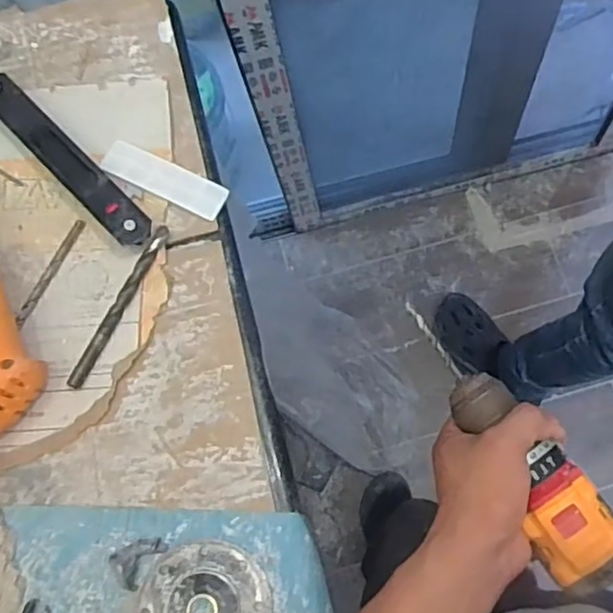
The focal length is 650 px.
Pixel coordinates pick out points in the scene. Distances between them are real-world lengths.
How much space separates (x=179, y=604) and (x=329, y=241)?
42.75 inches

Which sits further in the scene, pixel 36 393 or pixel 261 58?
pixel 261 58

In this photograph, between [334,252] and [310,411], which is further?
[334,252]

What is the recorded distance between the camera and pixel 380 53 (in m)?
1.959

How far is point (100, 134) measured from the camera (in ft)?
1.721

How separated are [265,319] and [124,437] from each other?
2.712 feet

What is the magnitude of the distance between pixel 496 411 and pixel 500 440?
0.133 feet

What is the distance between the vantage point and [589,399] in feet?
4.160

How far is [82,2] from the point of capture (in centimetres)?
56.2

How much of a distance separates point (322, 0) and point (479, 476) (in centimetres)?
168.7

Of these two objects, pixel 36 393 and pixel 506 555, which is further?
pixel 36 393

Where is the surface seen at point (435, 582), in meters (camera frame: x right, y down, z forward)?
(0.076, 0.160, 0.360)

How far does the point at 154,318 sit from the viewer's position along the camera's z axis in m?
0.477

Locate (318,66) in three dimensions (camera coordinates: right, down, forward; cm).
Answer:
(4.4, -67.9, 188.3)

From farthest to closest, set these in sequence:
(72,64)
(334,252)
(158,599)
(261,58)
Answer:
1. (334,252)
2. (261,58)
3. (72,64)
4. (158,599)

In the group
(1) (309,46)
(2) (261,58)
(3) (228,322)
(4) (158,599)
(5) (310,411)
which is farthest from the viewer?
(1) (309,46)

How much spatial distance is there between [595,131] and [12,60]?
127.8 centimetres

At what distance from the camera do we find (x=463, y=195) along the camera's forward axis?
1.432m

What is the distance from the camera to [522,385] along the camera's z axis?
116.9cm

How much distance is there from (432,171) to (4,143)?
3.461 feet

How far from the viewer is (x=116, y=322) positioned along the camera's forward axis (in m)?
0.475

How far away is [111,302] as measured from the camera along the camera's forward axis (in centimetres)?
48.1

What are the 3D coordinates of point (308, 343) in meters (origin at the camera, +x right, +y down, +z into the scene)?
(0.011, 0.079, 1.327)
